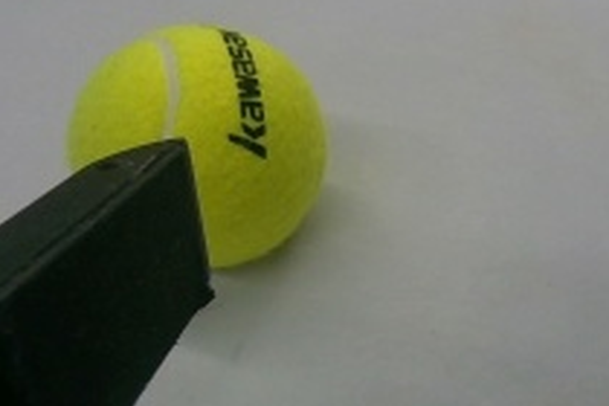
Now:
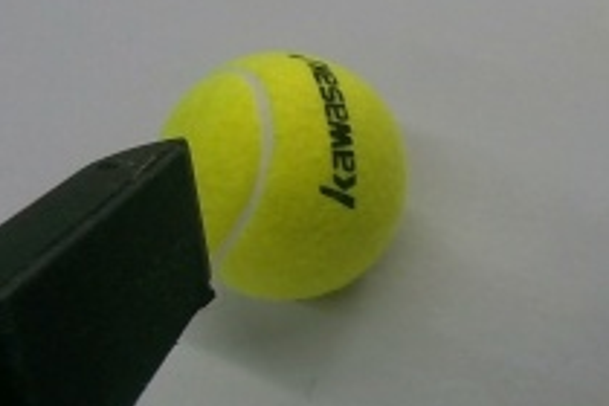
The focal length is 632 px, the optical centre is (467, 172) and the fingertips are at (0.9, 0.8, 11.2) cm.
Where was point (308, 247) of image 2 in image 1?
[221, 195]
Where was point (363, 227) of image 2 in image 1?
[277, 178]
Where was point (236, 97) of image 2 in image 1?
[143, 57]
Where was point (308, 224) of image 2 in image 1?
[218, 171]
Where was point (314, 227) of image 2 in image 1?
[224, 175]
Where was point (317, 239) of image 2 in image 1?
[229, 187]
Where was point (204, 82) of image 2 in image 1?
[115, 52]
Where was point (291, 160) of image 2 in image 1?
[198, 110]
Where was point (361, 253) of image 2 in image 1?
[278, 207]
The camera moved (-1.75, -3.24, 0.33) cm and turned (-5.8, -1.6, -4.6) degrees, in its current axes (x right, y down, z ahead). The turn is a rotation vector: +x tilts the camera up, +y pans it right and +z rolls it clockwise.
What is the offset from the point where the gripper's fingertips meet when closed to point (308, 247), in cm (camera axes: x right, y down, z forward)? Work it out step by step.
In image 1: (221, 195)
Lens distortion: small
Corrected for the turn = (221, 195) rotated by (5.8, 1.6, 4.6) degrees = (242, 112)
Parallax in y = 112 − 247 = -135 px
Pixels from centre = 112 − 172 = -60 px
Depth = (focal length × move down − pixels from centre × move ahead) / parallax = (632 × (-3.24) − (-60) × 0.33) / (-135) = (-2047.68 − (-19.8)) / (-135) = -2027.88 / (-135) = 15.0 cm
Right of the camera = (x − centre x) × depth / focal length = (308 − 467) × 15.0 / 632 = -3.8 cm
Down from the camera = (y − centre y) × depth / focal length = (247 − 172) × 15.0 / 632 = 1.8 cm
From the fingertips = (right, down, depth) − fingertips = (-3.8, 1.8, 15.0) − (0.9, 0.8, 11.2) = (-4.7, 1.0, 3.8) cm
Is that point where the fingertips would close? no
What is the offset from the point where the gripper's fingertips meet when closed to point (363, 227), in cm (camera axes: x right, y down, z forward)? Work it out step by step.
In image 1: (277, 178)
Lens distortion: small
Corrected for the turn = (277, 178) rotated by (5.8, 1.6, 4.6) degrees = (298, 100)
Parallax in y = 100 − 227 = -127 px
Pixels from centre = 100 − 172 = -72 px
Depth = (focal length × move down − pixels from centre × move ahead) / parallax = (632 × (-3.24) − (-72) × 0.33) / (-127) = (-2047.68 − (-23.76)) / (-127) = -2023.92 / (-127) = 15.9 cm
Right of the camera = (x − centre x) × depth / focal length = (363 − 467) × 15.9 / 632 = -2.6 cm
Down from the camera = (y − centre y) × depth / focal length = (227 − 172) × 15.9 / 632 = 1.4 cm
From the fingertips = (right, down, depth) − fingertips = (-2.6, 1.4, 15.9) − (0.9, 0.8, 11.2) = (-3.5, 0.6, 4.7) cm
Is that point where the fingertips would close? no
